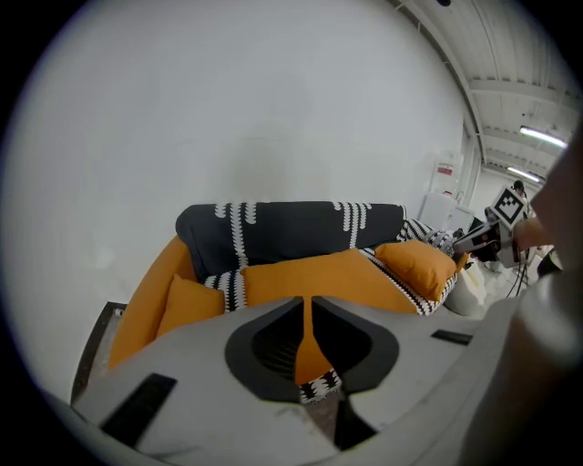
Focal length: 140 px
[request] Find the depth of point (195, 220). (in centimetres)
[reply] 49.6 cm
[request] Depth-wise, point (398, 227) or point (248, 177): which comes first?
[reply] point (248, 177)
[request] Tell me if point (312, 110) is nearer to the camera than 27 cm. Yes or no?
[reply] no
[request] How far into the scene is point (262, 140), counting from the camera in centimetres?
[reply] 51.7 cm
